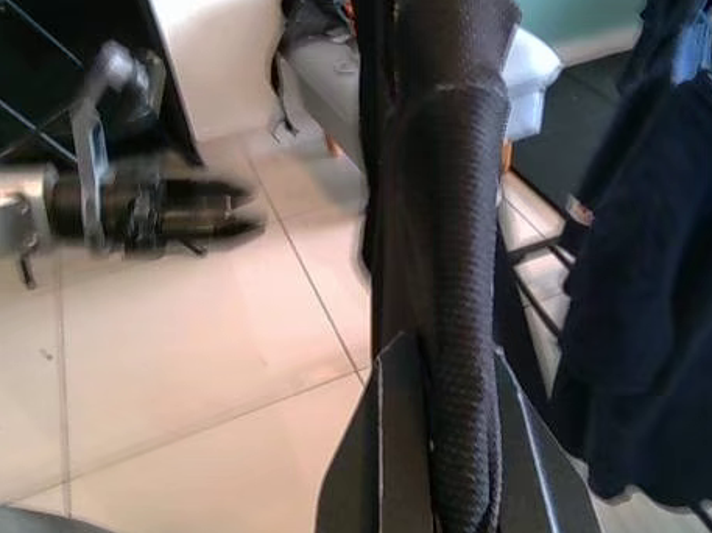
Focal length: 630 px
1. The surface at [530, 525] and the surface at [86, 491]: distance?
~1048 millimetres
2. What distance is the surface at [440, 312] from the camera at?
Roughly 79 millimetres from the viewpoint.
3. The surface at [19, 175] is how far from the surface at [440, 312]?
I get 429 millimetres.
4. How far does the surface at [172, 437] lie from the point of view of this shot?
Approximately 1013 millimetres.
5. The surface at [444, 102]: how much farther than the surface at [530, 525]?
The surface at [444, 102] is farther by 32 millimetres.
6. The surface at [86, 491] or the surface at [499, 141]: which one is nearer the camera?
The surface at [499, 141], by the look of it.
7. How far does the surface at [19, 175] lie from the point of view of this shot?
Looks like 430 millimetres.
